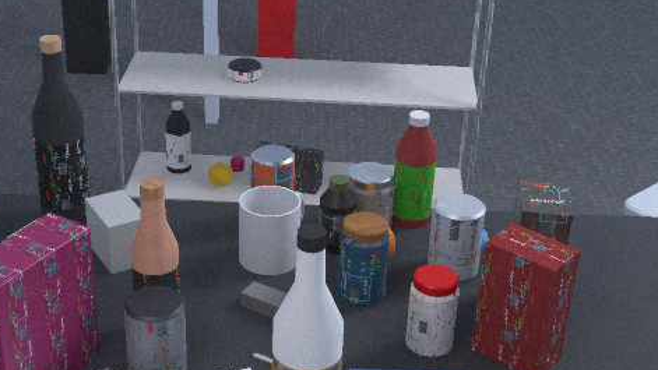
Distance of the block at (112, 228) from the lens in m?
1.5
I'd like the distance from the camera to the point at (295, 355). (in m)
1.2
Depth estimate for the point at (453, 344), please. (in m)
1.5
